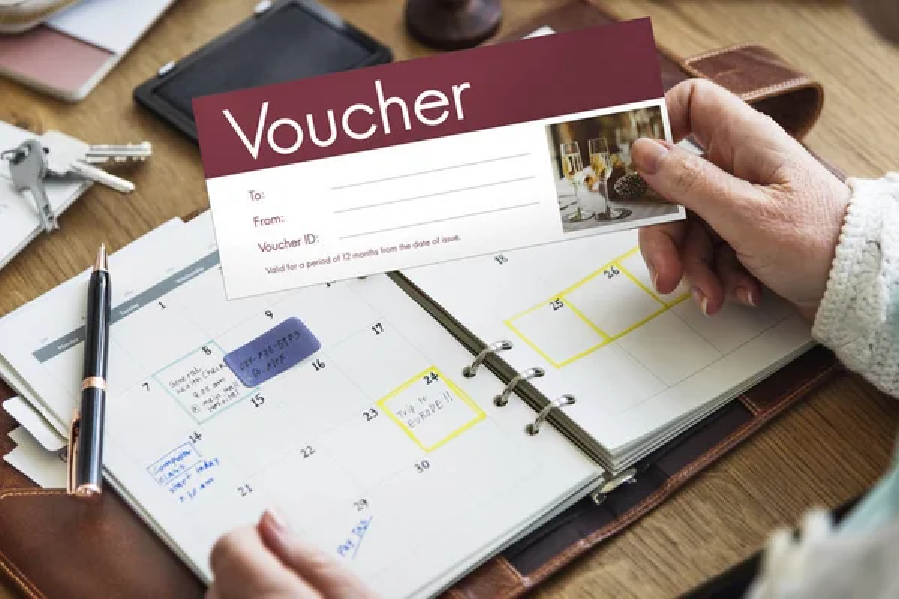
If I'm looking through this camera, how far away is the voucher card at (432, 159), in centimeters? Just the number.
72.7

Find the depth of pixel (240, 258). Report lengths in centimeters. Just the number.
72.4

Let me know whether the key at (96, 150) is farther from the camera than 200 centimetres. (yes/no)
No

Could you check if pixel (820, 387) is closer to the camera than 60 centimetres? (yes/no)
No

